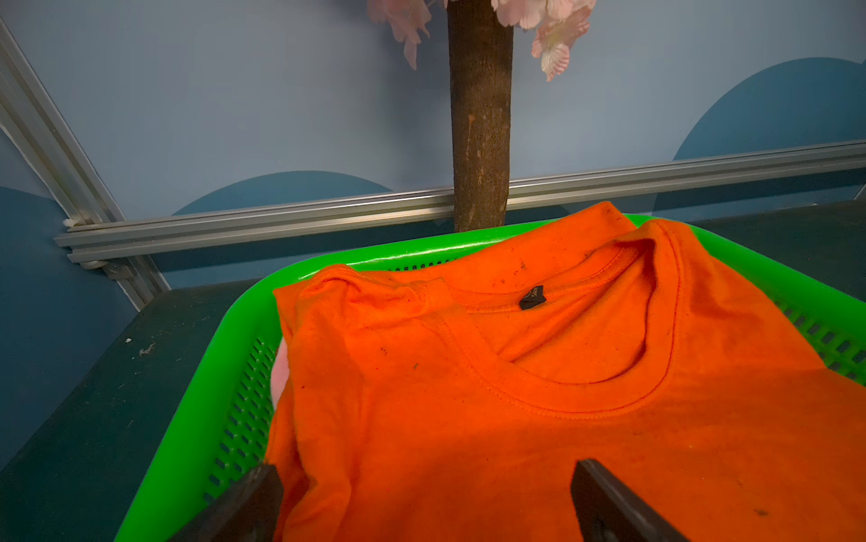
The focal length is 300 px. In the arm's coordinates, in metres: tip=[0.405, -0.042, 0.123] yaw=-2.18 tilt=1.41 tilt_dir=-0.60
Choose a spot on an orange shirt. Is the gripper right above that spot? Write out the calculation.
Orange shirt: pixel (515, 422)
Spot straight below the gripper: (436, 515)
Error right in the picture ≈ 0.041 m
Error up in the picture ≈ 0.037 m
Picture right, in the arm's axes = (cos(yaw), sin(yaw)) = (cos(-2.18), sin(-2.18)) = (-0.572, -0.820)
Picture up, in the arm's axes = (-sin(yaw), cos(yaw)) = (0.820, -0.572)
Move = error right × picture right + error up × picture up = 0.041 × (-0.572, -0.820) + 0.037 × (0.820, -0.572) = (0.007, -0.055) m
Goal = tip + move = (0.405, -0.042) + (0.007, -0.055) = (0.412, -0.097) m
Distance to move = √(0.007² + (-0.055)²) = 0.055 m
Lined up (within 0.02 m)? 0.055 ≥ 0.02, so no
